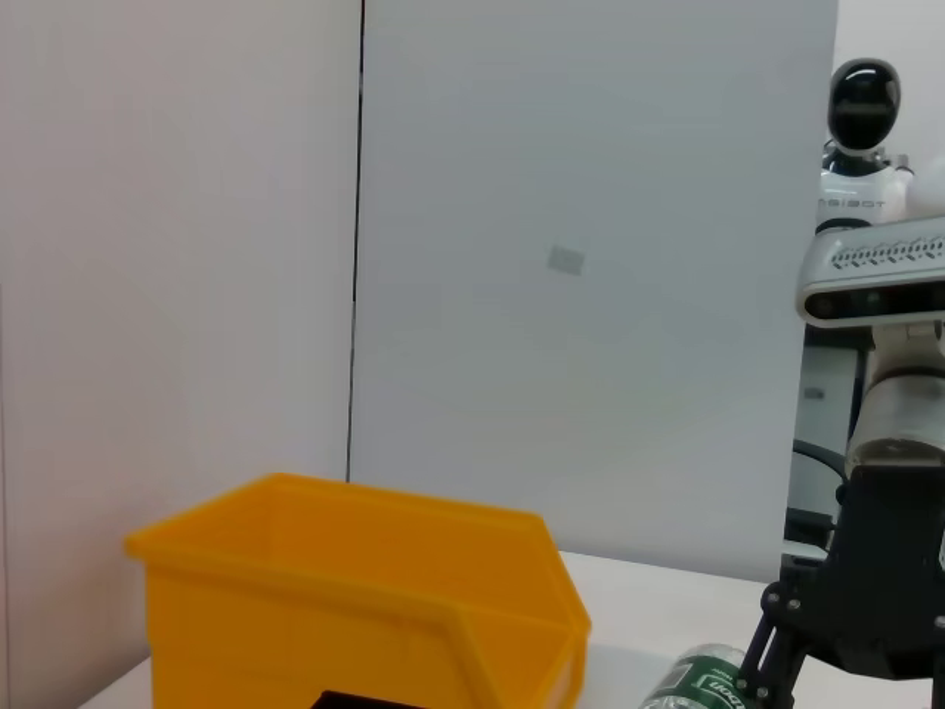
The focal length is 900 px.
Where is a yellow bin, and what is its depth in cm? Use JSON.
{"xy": [297, 590], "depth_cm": 43.0}
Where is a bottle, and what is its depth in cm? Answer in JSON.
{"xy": [700, 678], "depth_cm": 47.2}
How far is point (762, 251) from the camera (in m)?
0.753
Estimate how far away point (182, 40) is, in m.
0.580
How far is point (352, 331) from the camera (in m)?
0.851
